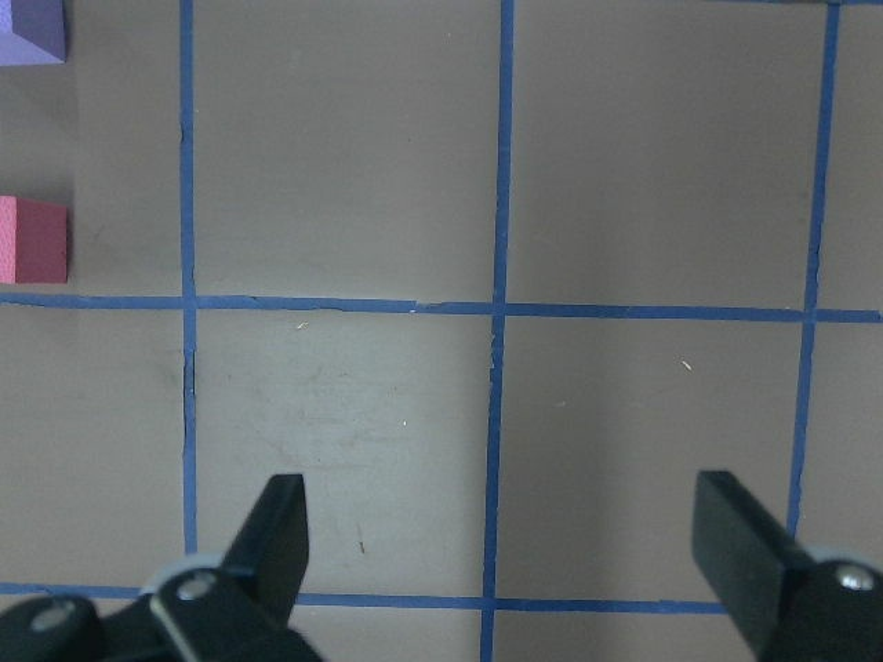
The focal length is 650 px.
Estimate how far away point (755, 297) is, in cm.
49.5
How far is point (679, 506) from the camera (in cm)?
51.1
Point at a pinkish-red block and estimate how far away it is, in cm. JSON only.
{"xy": [35, 242], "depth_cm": 46.3}
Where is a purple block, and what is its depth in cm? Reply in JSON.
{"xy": [31, 31], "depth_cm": 44.7}
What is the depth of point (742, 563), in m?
0.12
